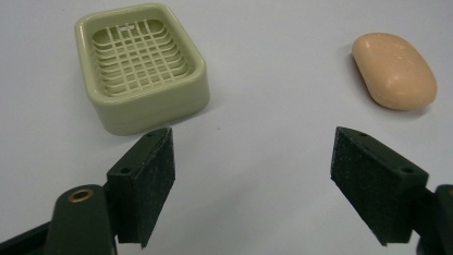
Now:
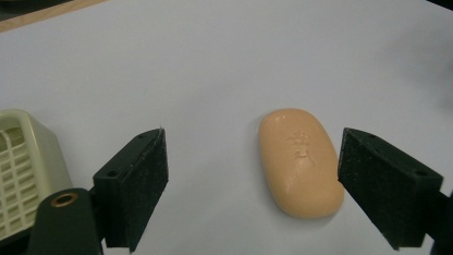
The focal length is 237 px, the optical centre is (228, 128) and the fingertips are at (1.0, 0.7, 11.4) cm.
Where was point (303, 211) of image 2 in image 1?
[399, 103]
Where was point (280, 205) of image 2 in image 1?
[377, 100]
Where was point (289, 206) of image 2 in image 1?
[386, 100]
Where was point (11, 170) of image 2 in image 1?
[157, 52]
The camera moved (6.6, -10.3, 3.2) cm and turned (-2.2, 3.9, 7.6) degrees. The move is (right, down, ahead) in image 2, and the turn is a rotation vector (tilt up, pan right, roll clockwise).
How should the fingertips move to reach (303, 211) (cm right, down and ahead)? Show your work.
In image 1: (399, 103)
Lens distortion: small
Without the rotation = (399, 103) rotated by (2.2, -3.9, -7.6) degrees = (371, 75)
Shift in y = 75 − 211 = -136 px
Pixels from centre = 75 − 128 = -53 px
Depth = (focal length × move down − pixels from centre × move ahead) ÷ shift = (237 × (-10.3) − (-53) × 3.2) ÷ (-136) = (-2441.1 − (-169.6)) ÷ (-136) = -2271.5 ÷ (-136) = 16.7 cm
Right of the camera = (x − centre x) × depth ÷ focal length = (303 − 228) × 16.7 ÷ 237 = 5.3 cm
Down from the camera = (y − centre y) × depth ÷ focal length = (211 − 128) × 16.7 ÷ 237 = 5.8 cm
From the fingertips = (right, down, depth) − fingertips = (5.3, 5.8, 16.7) − (1.0, 0.7, 11.4) = (4.3, 5.1, 5.3) cm
Would closing now pinch that exact spot? no
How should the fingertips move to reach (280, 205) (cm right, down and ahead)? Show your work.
In image 1: (377, 100)
Lens distortion: small
Without the rotation = (377, 100) rotated by (2.2, -3.9, -7.6) degrees = (351, 74)
Shift in y = 74 − 205 = -131 px
Pixels from centre = 74 − 128 = -54 px
Depth = (focal length × move down − pixels from centre × move ahead) ÷ shift = (237 × (-10.3) − (-54) × 3.2) ÷ (-131) = (-2441.1 − (-172.8)) ÷ (-131) = -2268.3 ÷ (-131) = 17.3 cm
Right of the camera = (x − centre x) × depth ÷ focal length = (280 − 228) × 17.3 ÷ 237 = 3.8 cm
Down from the camera = (y − centre y) × depth ÷ focal length = (205 − 128) × 17.3 ÷ 237 = 5.6 cm
From the fingertips = (right, down, depth) − fingertips = (3.8, 5.6, 17.3) − (1.0, 0.7, 11.4) = (2.8, 4.9, 5.9) cm
Would closing now pinch that exact spot? no
